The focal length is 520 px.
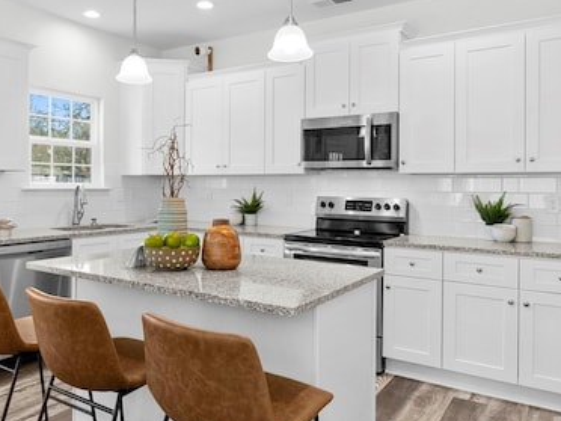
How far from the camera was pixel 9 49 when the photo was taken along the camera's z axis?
12.1 feet

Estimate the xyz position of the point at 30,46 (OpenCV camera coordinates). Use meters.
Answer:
(-1.93, -1.27, 3.80)

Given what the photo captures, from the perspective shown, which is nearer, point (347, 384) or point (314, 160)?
point (347, 384)

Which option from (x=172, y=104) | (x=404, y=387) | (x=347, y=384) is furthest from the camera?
(x=172, y=104)

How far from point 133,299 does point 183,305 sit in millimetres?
294

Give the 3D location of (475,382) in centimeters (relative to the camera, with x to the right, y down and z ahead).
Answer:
(122, 108, 352)

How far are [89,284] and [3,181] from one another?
81.8 inches

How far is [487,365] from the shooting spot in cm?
341

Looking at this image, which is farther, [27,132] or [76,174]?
[76,174]

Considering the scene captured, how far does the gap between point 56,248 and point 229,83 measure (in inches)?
85.1

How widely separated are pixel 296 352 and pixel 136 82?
1591 millimetres

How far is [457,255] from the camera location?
137 inches

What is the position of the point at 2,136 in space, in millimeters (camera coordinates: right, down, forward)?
(-2093, -554, 3705)

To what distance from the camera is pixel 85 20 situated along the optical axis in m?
4.42

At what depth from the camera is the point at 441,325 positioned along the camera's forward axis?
11.6 ft

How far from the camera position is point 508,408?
3.28m

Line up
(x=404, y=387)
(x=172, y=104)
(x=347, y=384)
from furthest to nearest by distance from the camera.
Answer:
(x=172, y=104)
(x=404, y=387)
(x=347, y=384)

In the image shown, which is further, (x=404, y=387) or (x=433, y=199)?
(x=433, y=199)

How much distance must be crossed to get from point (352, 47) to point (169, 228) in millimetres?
2516

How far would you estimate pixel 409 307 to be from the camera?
3.64m

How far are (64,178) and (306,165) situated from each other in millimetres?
2221

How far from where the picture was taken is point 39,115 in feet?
14.3

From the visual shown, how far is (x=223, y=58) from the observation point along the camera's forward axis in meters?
5.21
